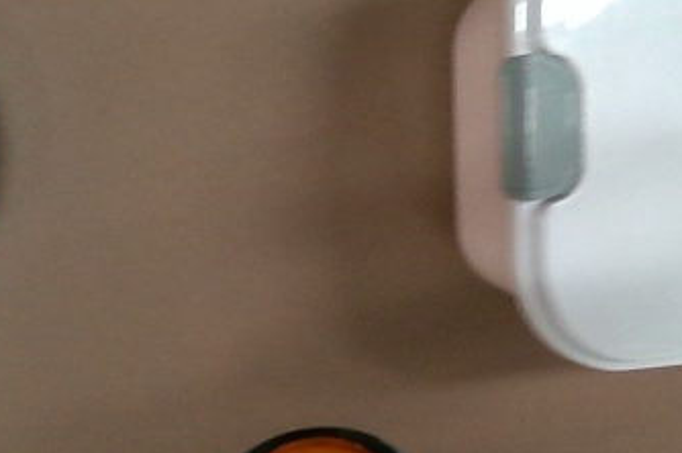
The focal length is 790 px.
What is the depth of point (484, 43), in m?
0.430
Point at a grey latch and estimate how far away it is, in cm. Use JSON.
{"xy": [538, 80], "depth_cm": 35.3}
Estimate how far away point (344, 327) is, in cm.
50.3
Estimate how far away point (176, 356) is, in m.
0.475
